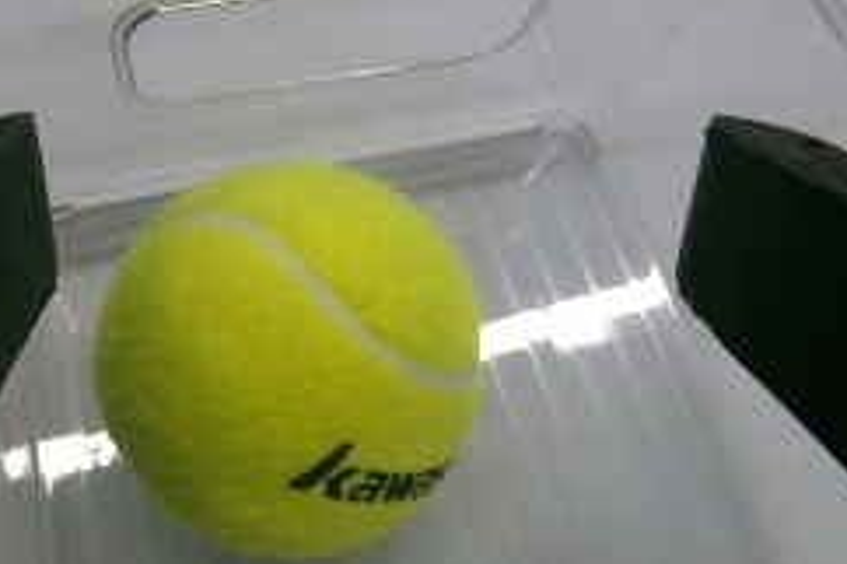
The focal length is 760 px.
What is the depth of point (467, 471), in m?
0.163
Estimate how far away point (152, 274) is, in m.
0.116
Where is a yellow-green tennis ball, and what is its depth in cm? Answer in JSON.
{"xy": [288, 387], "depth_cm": 10.8}
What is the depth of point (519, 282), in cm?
18.5
